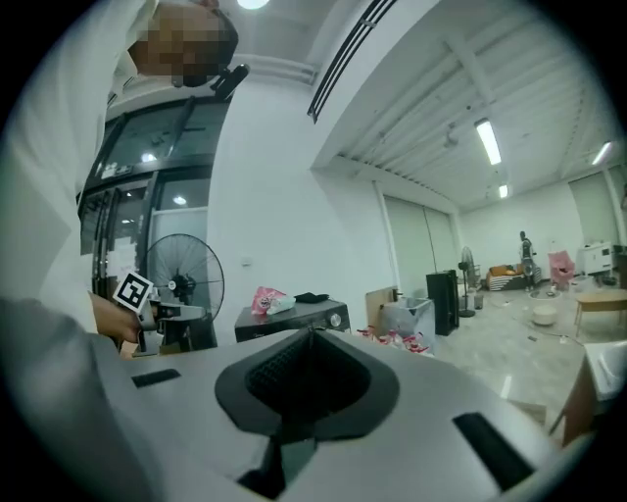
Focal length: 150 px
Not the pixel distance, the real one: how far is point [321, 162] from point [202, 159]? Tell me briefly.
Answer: Looks like 5.2 feet.
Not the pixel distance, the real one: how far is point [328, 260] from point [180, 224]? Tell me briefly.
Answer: Looks like 6.1 feet.
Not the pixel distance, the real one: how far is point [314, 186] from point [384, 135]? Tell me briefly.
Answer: Looks like 3.7 feet.
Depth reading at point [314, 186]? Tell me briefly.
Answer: Estimated at 5.8 feet.
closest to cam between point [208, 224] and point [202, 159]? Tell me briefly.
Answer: Point [208, 224] is nearer.
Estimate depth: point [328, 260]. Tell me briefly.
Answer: 5.5 feet from the camera.
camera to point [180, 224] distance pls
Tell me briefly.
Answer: 4.6 feet from the camera.
